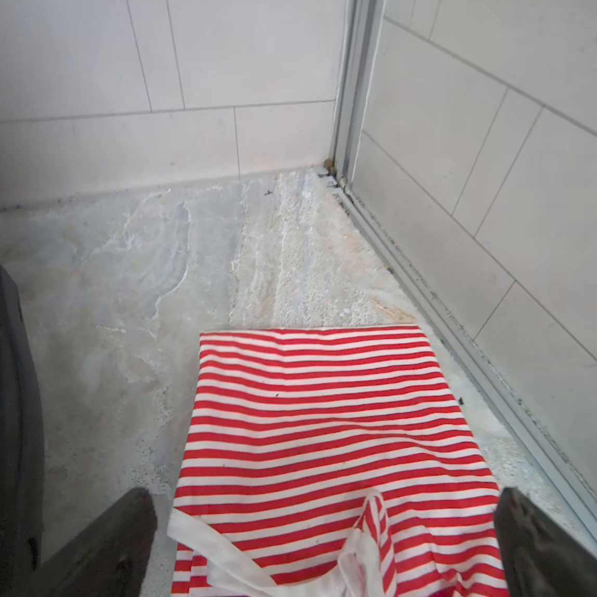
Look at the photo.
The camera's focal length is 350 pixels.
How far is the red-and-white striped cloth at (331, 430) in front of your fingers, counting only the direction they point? ~0.131 m
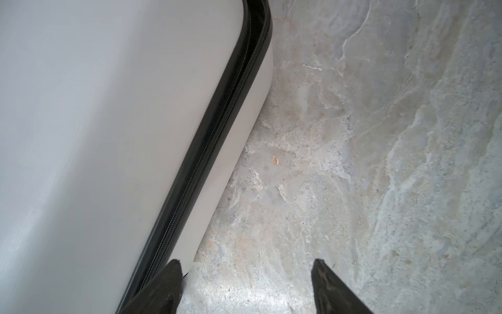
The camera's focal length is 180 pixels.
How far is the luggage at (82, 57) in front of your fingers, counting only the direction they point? ~0.019 m
